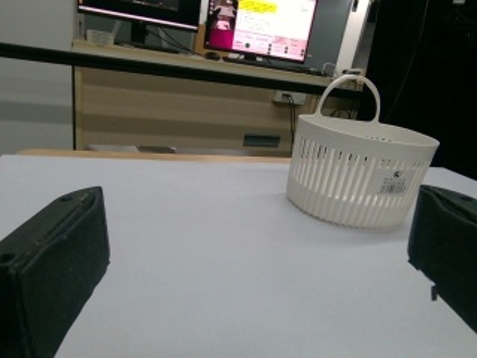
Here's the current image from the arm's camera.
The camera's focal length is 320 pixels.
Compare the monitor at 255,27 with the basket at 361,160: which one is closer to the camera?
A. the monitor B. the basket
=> B
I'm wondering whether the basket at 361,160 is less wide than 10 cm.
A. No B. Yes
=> A
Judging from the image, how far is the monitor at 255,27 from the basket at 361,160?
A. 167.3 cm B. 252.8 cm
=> A
